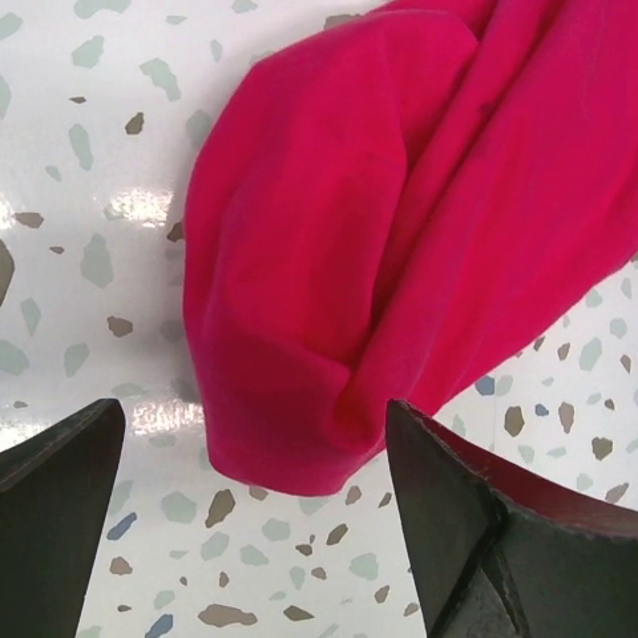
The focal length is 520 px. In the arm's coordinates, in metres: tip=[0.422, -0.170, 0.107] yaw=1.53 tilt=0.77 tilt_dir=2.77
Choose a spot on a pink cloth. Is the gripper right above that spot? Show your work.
Pink cloth: pixel (419, 182)
Where the gripper would land: (227, 382)
Gap right in the picture ≈ 0.092 m
Gap up in the picture ≈ 0.076 m
Picture right, in the arm's axes = (cos(yaw), sin(yaw)) = (cos(1.53), sin(1.53)) = (0.041, 0.999)
Picture up, in the arm's axes = (-sin(yaw), cos(yaw)) = (-0.999, 0.041)
Move = gap right × picture right + gap up × picture up = 0.092 × (0.041, 0.999) + 0.076 × (-0.999, 0.041) = (-0.072, 0.095) m
Target = tip + move = (0.422, -0.170) + (-0.072, 0.095) = (0.350, -0.075) m
Distance to move = √((-0.072)² + 0.095²) = 0.119 m
Lined up (within 0.02 m)? 0.119 ≥ 0.02, so no
